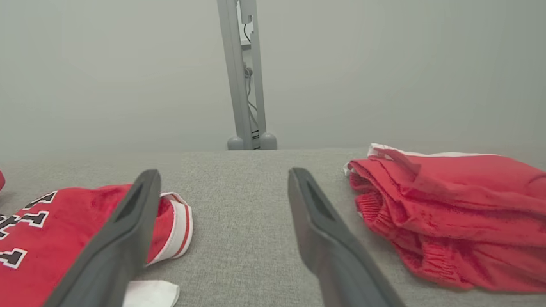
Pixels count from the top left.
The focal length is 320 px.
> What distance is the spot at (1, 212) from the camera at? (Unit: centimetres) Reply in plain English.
I'd estimate 34.0cm.
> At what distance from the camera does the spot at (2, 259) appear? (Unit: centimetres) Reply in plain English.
Close to 19.2cm.
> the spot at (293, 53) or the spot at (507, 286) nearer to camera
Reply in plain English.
The spot at (507, 286).
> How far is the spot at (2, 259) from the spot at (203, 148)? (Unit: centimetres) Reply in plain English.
About 57.4cm, straight-line.
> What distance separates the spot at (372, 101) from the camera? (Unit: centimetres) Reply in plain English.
The spot at (372, 101) sits about 69.9cm away.
